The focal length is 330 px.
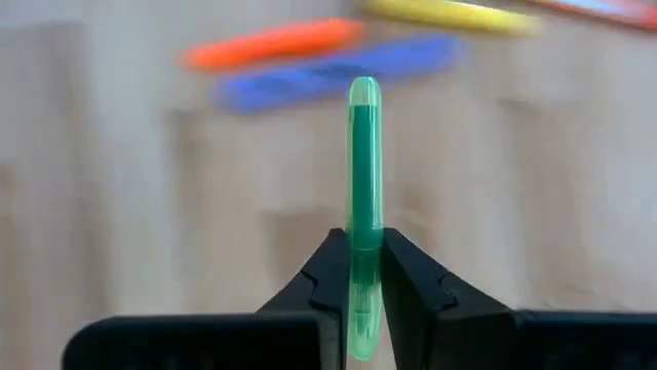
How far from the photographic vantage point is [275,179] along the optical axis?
0.575 feet

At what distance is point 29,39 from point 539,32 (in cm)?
26.9

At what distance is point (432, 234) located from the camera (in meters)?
0.178

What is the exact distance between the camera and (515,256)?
180 millimetres

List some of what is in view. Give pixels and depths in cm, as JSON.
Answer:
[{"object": "green marker", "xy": [363, 169], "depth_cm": 9.6}]

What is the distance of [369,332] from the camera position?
0.102 m

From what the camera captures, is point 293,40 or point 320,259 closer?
point 320,259

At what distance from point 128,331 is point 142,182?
15.9cm

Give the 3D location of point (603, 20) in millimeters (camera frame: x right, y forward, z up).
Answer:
(147, 181, 91)

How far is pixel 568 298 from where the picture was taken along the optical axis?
0.182 meters

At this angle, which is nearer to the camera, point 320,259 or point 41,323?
point 320,259

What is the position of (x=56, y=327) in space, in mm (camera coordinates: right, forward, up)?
(-144, 171, -73)

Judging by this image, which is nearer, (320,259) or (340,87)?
(320,259)

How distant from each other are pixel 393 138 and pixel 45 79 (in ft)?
0.600

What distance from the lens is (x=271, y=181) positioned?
0.574 feet

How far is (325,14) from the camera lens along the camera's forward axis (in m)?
0.175

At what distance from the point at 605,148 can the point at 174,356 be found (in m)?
0.225

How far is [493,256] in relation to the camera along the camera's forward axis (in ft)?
0.590
